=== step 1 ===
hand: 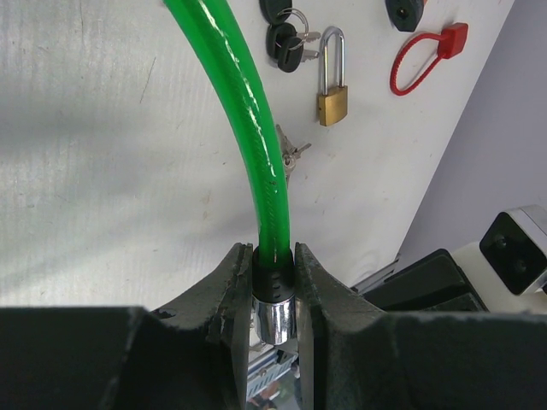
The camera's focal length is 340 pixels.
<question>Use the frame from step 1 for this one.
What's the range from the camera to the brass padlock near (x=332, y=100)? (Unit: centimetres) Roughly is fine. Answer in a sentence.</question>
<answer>The distance between the lens and the brass padlock near (x=332, y=100) is 27 cm.</answer>
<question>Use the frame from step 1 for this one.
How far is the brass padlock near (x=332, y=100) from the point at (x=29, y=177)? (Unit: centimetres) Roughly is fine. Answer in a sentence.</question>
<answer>The Euclidean distance from the brass padlock near (x=332, y=100) to the point at (x=29, y=177) measures 21 cm.</answer>
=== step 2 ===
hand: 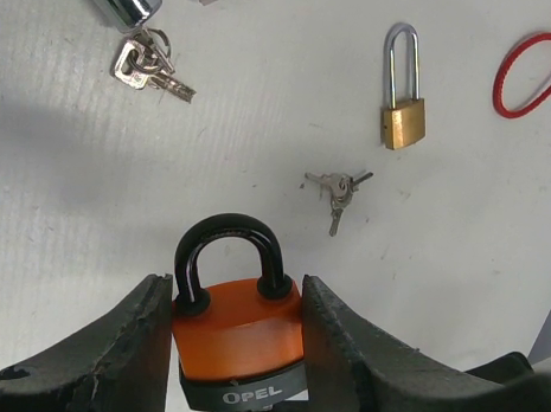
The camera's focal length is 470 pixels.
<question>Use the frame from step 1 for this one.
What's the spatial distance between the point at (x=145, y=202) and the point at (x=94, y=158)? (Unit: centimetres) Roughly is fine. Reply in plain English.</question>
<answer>Straight-line distance, the point at (x=145, y=202) to the point at (x=94, y=158): 4 cm.</answer>
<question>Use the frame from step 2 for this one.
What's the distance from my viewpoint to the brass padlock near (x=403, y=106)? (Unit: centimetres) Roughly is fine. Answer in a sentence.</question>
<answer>By my estimate, the brass padlock near (x=403, y=106) is 30 cm from the camera.</answer>
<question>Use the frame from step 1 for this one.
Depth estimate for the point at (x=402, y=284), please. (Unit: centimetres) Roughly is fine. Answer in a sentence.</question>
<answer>Seen from the camera, the point at (x=402, y=284) lies at a depth of 22 cm.</answer>
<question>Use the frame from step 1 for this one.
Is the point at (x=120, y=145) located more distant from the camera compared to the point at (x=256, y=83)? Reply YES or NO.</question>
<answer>YES</answer>
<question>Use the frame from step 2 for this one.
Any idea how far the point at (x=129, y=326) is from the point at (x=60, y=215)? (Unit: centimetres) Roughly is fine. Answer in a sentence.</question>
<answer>The distance separating the point at (x=129, y=326) and the point at (x=60, y=215) is roughly 12 cm.</answer>
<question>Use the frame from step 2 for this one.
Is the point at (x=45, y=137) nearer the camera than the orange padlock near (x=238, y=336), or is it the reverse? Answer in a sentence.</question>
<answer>Of the orange padlock near (x=238, y=336) and the point at (x=45, y=137), the one nearer the lens is the orange padlock near (x=238, y=336).</answer>
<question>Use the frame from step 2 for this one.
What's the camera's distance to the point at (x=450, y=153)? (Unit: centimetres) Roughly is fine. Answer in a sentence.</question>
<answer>The distance between the lens and the point at (x=450, y=153) is 37 cm.</answer>
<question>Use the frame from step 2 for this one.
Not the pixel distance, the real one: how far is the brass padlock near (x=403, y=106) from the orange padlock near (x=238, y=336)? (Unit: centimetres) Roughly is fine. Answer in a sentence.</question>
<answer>The actual distance between the brass padlock near (x=403, y=106) and the orange padlock near (x=238, y=336) is close to 21 cm.</answer>
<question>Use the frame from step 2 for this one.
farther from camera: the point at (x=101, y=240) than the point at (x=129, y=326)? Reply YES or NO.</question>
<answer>YES</answer>
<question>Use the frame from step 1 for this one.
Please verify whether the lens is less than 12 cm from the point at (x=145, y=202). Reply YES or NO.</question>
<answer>NO</answer>
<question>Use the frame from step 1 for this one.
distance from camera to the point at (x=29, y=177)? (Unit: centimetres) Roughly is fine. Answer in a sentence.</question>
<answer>By my estimate, the point at (x=29, y=177) is 15 cm from the camera.</answer>
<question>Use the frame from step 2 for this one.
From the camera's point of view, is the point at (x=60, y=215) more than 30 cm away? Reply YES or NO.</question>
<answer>NO</answer>
